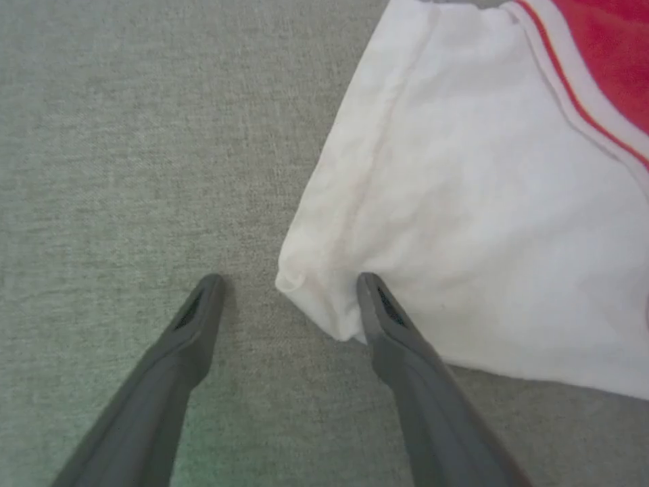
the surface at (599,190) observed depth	0.122 m
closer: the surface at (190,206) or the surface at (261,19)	The surface at (190,206)
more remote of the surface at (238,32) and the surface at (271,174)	The surface at (238,32)
